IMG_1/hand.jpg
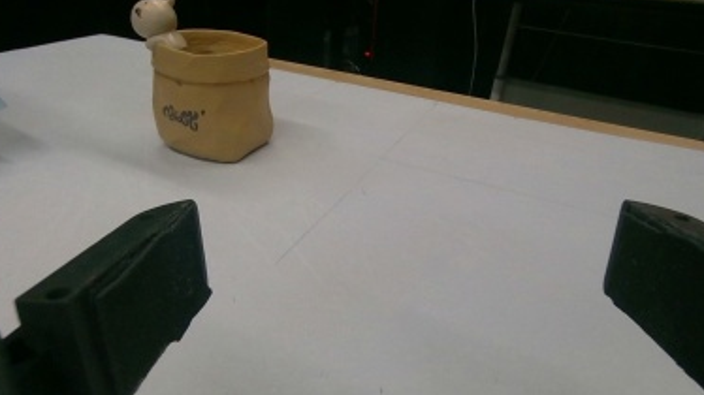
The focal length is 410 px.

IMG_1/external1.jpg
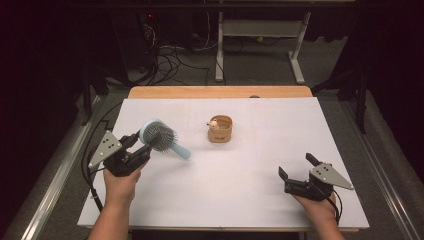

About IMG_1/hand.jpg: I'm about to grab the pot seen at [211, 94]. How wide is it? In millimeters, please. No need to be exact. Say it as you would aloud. seventy-nine millimetres
